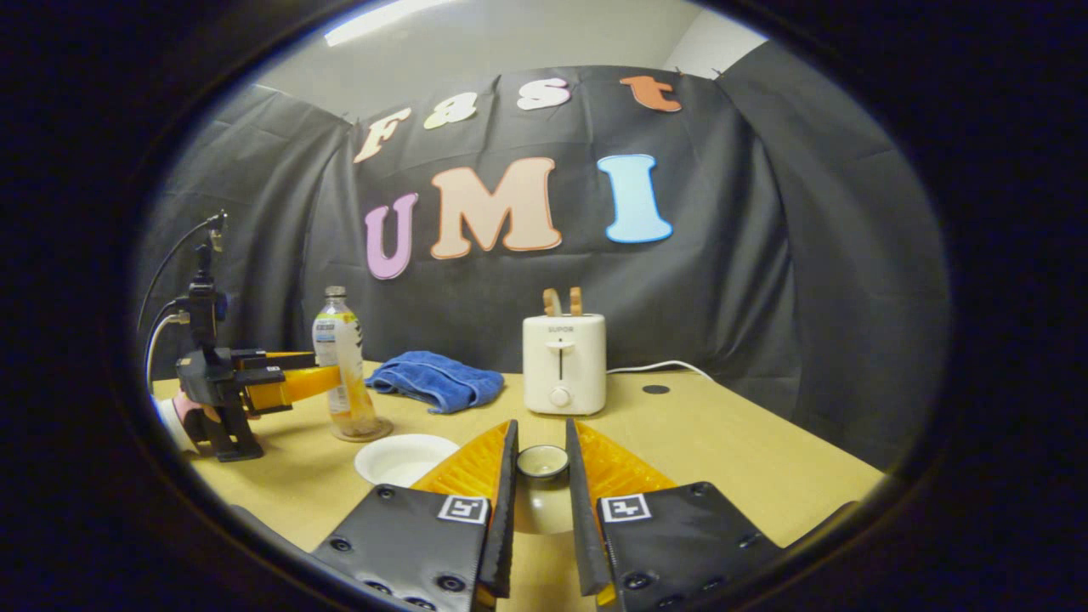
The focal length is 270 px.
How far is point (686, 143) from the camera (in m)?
0.597
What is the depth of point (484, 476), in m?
0.086
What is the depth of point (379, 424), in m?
0.318
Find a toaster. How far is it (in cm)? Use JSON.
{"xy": [564, 365], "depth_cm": 40.3}
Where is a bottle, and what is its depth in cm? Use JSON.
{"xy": [344, 365], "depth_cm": 26.5}
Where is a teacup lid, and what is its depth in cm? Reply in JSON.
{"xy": [542, 463], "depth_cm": 11.7}
